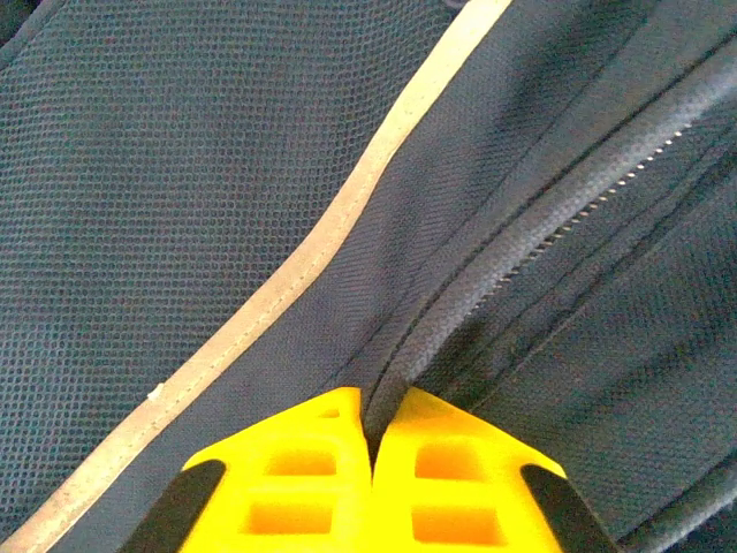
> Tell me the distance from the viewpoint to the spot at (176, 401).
0.124 meters
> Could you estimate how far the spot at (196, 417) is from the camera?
0.123 meters
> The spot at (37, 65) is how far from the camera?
0.133 meters
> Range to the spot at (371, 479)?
0.063 meters
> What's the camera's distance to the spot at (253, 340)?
0.122 meters
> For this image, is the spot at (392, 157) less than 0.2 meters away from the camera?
yes
